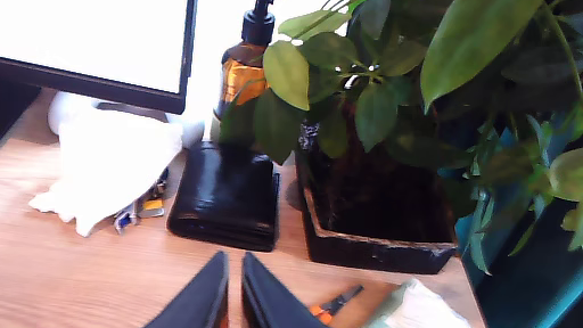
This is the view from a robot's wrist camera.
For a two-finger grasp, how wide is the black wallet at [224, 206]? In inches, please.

3.5 in

